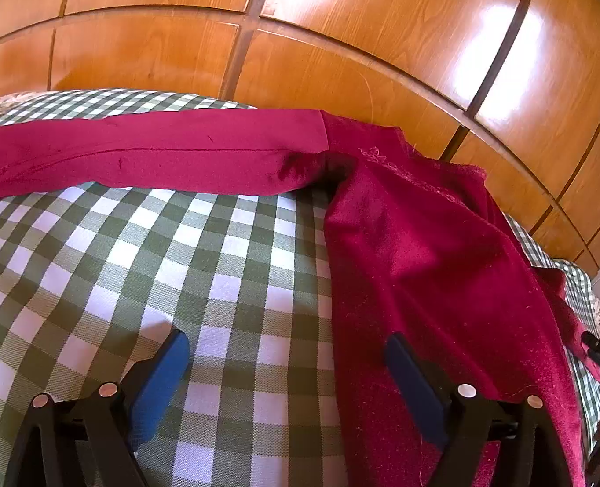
What distance is the spot at [176, 361] from the camera at? Give it in inches. Round it.
Answer:
~3 in
How far into the scene is the spot at [388, 325], counting from the camera? Give it in inches. Round it.
Answer:
~5 in
From the camera, how far is the spot at [144, 259]? Give it in inches. Round it.
Answer:
~5 in
camera to the spot at [261, 225] distance pls
Give it in inches. Round it.
Answer:
~7 in
